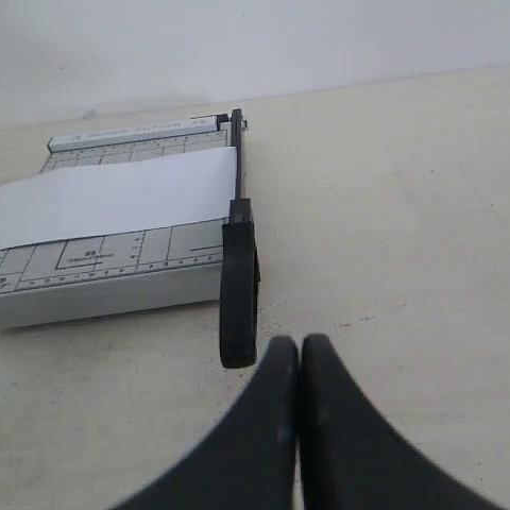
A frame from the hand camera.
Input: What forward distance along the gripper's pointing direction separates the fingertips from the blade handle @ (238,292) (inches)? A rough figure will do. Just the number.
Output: 6
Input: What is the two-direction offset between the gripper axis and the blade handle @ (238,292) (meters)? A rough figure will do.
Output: left 0.03 and down 0.06
